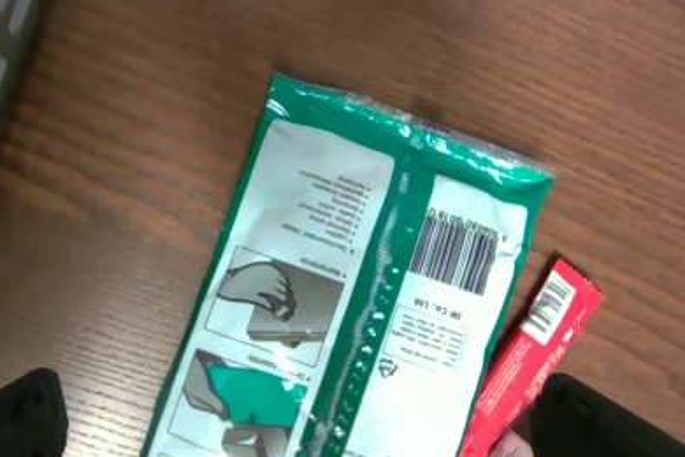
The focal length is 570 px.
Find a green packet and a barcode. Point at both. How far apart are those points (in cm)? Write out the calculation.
Green packet: pixel (320, 391), depth ≈ 24.8 cm
Barcode: pixel (457, 245), depth ≈ 25.9 cm
Gap in the image plane ≈ 8.8 cm
Depth gap = 25.9 - 24.8 = 1.1 cm
Total distance = √(gap in the image plane² + depth gap²) = √(8.8² + 1.1²) = 8.9 cm
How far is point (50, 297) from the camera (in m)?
0.253
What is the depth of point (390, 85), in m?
0.277
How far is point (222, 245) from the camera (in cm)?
25.2
